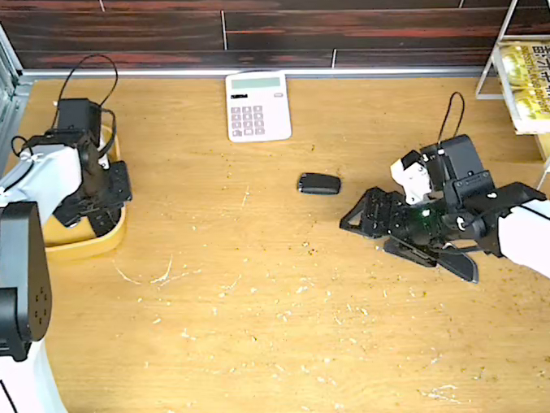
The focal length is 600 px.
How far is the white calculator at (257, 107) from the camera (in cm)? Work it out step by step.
Opposite edges: (227, 107), (287, 107)
Actual size ~ 11.7 cm
Size in pixels = 287 - 227 = 60 px
Depth = focal length * actual size / size in pixels = 600 * 11.7 / 60 = 117.0 cm
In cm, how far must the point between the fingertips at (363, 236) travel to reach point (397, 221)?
10.6
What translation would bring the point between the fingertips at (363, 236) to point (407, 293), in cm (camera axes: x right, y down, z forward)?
7.6, 9.7, 4.2
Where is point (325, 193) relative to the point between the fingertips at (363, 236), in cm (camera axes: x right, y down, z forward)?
-4.0, -4.8, 16.3
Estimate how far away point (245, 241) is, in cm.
99.3
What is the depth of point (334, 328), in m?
0.900
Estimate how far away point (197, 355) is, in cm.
87.8
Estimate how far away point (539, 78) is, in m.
0.960
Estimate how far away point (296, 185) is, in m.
1.058
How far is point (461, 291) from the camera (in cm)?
94.3
